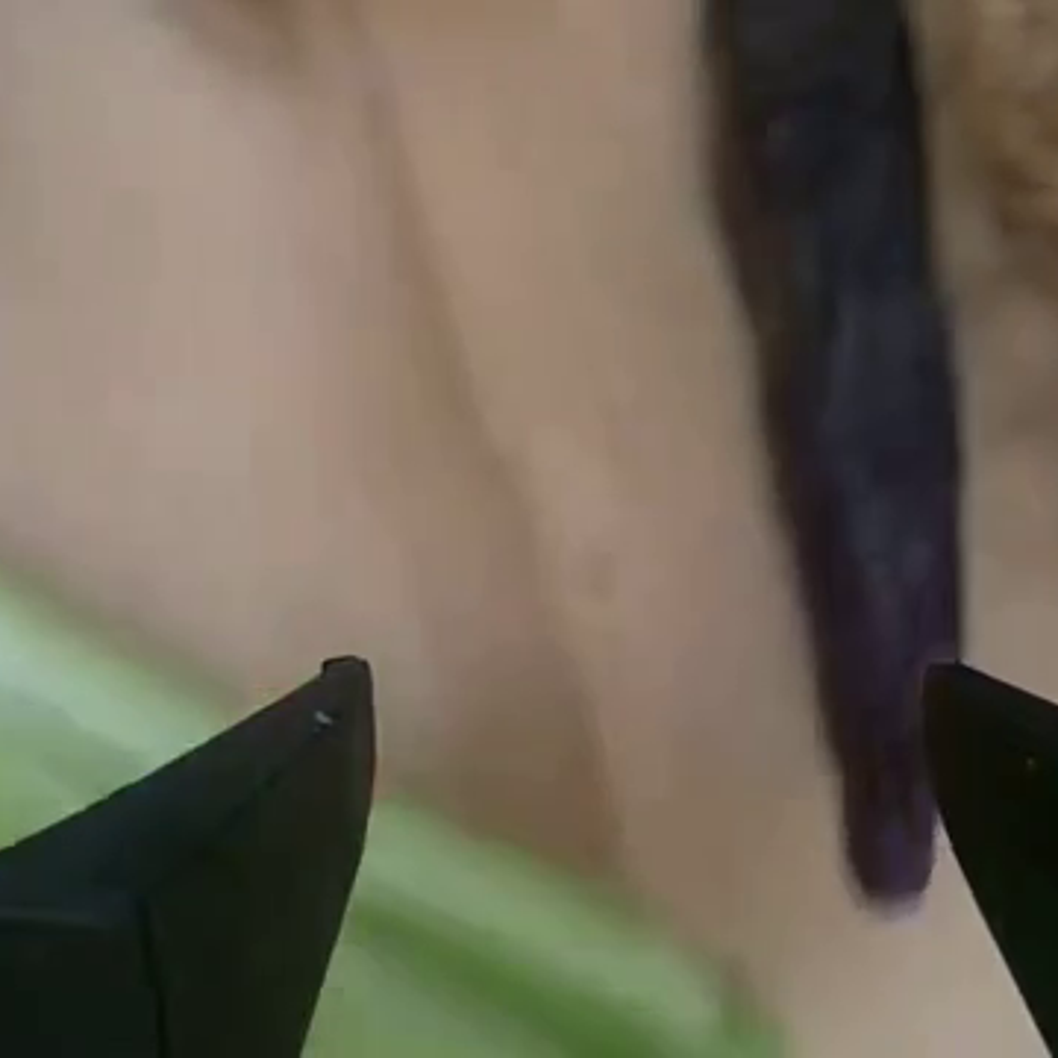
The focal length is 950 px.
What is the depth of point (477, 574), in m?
0.17
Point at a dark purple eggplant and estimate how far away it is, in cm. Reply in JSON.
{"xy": [809, 57], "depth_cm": 17.8}
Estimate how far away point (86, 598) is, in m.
0.16
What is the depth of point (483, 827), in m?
0.16
